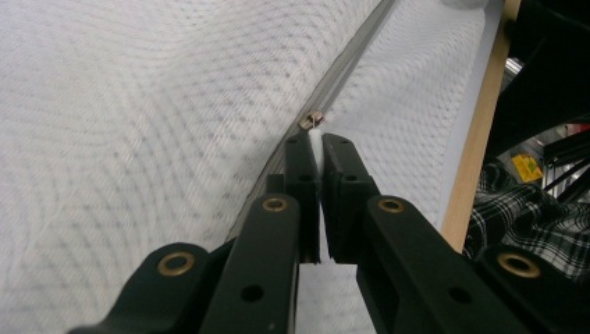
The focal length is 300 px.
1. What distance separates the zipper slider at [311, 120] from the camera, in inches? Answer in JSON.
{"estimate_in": 6.0}
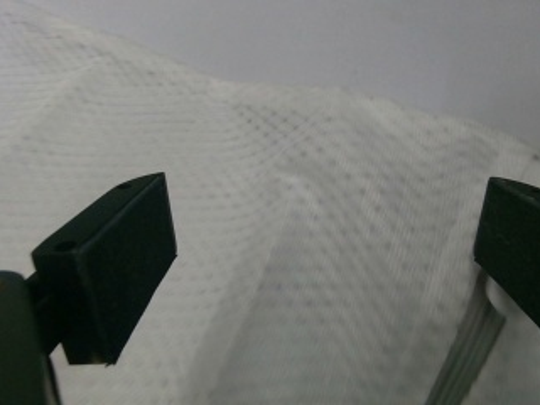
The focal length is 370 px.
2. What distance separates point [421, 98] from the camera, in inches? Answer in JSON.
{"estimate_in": 7.7}
